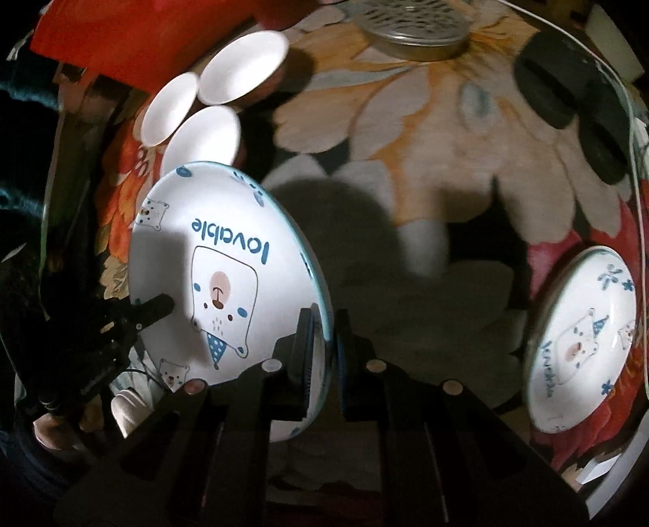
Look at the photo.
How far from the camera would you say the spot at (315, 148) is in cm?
22.9 cm.
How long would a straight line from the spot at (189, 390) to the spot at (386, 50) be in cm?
33.0 cm.
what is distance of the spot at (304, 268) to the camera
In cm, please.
13.0 cm.
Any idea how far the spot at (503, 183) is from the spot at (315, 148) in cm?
18.8 cm.
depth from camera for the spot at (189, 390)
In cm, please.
6.4 cm.
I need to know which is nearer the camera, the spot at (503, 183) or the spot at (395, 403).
The spot at (395, 403).
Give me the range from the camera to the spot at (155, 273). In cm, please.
17.1 cm.
